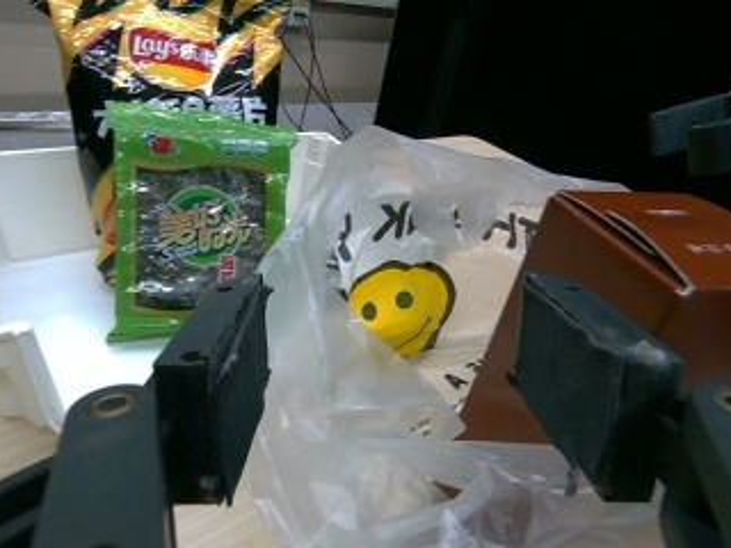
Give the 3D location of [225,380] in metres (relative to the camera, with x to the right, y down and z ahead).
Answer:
(-0.020, 0.015, 0.072)

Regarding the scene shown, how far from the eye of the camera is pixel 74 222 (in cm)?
36.7

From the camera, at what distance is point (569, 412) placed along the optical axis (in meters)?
0.084

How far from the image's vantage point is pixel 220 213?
1.034 feet

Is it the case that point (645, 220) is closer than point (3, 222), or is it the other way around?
point (645, 220)

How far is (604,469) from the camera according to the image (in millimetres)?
75

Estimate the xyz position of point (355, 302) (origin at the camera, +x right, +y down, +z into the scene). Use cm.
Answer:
(-0.7, 1.8, 30.9)

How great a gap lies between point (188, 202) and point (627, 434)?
287 millimetres

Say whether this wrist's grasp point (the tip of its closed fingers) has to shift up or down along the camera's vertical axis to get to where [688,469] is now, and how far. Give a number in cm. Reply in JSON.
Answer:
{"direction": "down", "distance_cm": 1.8}

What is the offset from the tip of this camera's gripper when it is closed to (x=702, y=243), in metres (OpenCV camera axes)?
(0.074, -0.015, 0.006)

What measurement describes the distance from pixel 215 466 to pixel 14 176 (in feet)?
1.166

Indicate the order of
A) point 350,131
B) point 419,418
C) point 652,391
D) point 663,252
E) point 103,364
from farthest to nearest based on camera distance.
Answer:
point 350,131, point 103,364, point 419,418, point 663,252, point 652,391

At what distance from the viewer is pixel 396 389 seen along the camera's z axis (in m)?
0.183

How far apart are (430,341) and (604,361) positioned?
286 mm

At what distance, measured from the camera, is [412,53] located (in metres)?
1.447

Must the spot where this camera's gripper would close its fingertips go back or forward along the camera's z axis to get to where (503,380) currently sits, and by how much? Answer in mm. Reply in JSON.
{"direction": "forward", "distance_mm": 55}

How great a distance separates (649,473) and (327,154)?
408mm

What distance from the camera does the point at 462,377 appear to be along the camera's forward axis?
0.340 metres

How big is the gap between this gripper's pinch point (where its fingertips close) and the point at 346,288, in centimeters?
18.0

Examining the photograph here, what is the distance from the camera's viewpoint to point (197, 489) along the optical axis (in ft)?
0.235

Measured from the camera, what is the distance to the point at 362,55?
5.874 feet

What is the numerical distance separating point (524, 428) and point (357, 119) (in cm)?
182.9

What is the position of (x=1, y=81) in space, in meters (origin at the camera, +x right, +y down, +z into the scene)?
(-0.968, -0.513, 1.283)

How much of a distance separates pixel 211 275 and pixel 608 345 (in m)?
0.276

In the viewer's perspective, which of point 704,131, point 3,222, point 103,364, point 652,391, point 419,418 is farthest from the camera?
point 3,222

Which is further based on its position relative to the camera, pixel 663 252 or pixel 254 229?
pixel 254 229

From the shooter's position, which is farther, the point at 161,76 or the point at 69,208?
the point at 69,208
